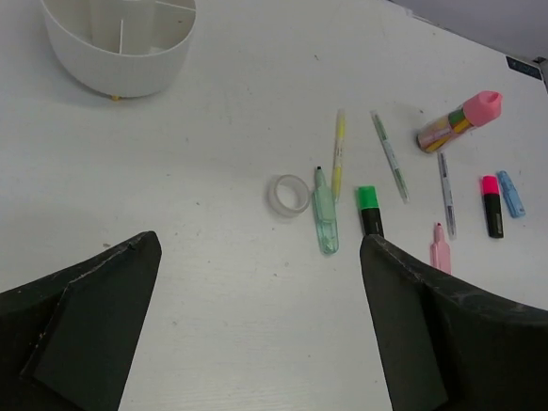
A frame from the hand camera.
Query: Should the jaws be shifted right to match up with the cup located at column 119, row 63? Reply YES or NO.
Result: NO
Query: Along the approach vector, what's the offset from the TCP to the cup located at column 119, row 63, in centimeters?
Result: 24.7
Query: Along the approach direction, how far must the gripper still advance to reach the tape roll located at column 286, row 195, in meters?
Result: 0.222
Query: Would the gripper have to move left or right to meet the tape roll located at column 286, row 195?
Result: right
